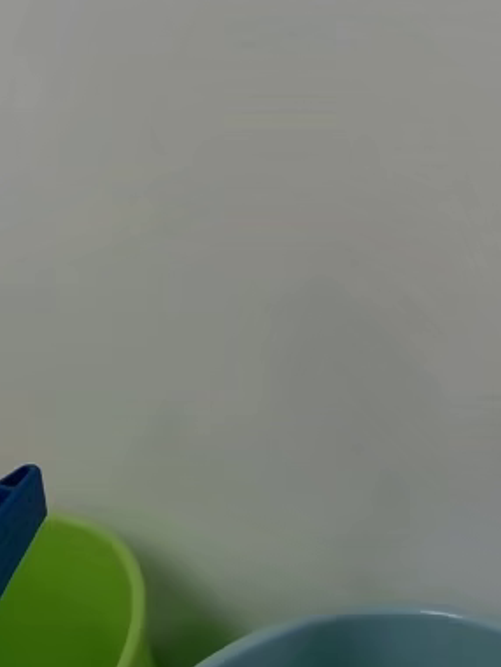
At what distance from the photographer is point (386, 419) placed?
0.770 ft

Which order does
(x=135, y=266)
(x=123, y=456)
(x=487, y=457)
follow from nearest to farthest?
(x=487, y=457), (x=135, y=266), (x=123, y=456)

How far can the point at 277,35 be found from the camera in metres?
0.201

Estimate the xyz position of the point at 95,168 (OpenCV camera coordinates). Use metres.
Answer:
(-0.057, -0.061, 0.255)

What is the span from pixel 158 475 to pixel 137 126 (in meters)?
0.148

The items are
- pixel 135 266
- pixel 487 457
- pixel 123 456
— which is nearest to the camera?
pixel 487 457

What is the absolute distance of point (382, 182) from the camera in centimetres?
20.3

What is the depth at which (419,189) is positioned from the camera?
0.198 m

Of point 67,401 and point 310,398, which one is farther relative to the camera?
point 67,401

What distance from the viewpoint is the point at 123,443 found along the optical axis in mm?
308

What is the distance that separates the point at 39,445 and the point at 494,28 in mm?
270

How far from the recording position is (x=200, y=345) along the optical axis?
263 mm

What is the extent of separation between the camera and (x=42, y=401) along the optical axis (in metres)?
0.324

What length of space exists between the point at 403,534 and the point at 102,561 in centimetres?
12.5

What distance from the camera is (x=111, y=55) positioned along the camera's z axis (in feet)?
0.764

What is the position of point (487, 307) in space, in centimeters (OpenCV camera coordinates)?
(7.1, -0.8, 20.1)

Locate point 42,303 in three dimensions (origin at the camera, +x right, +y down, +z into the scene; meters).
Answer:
(-0.087, -0.013, 0.298)

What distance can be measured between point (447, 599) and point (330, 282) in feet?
0.414

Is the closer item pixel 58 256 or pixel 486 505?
pixel 486 505

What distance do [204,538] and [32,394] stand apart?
0.102 metres

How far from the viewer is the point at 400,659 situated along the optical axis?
226mm

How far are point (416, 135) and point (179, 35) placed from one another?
0.084m
